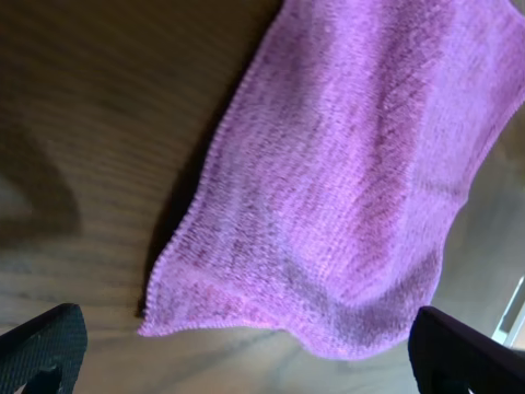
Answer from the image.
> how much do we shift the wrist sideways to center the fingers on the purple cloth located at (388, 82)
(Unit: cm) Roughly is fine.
7 right
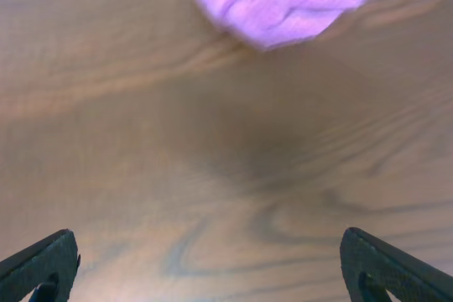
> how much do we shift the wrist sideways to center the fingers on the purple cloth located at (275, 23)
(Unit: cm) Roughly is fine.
8 right
